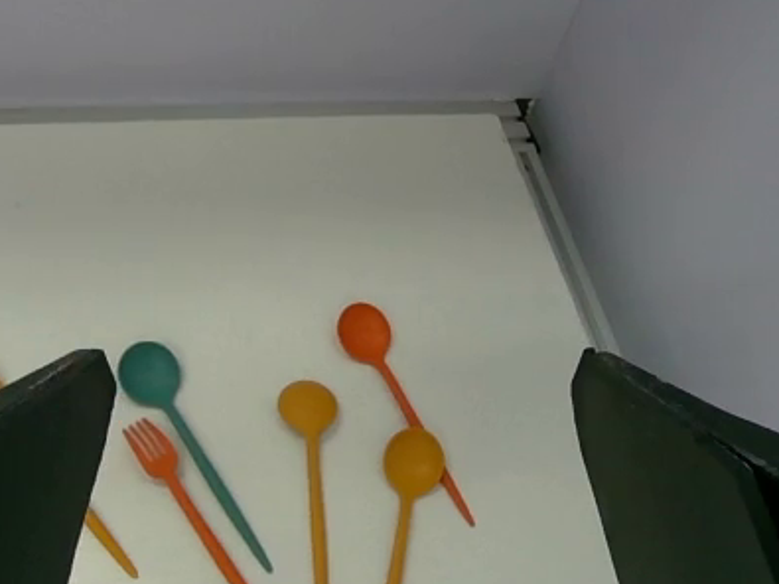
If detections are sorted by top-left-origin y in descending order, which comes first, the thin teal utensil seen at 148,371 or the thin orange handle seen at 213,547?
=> the thin orange handle
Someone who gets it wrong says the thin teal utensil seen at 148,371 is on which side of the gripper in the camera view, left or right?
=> right
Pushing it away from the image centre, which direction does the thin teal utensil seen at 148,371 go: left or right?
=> left
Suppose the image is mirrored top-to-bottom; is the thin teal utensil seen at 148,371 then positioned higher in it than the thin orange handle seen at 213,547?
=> no
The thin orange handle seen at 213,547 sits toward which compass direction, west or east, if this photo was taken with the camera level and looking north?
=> west
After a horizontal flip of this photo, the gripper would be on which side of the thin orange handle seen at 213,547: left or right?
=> left
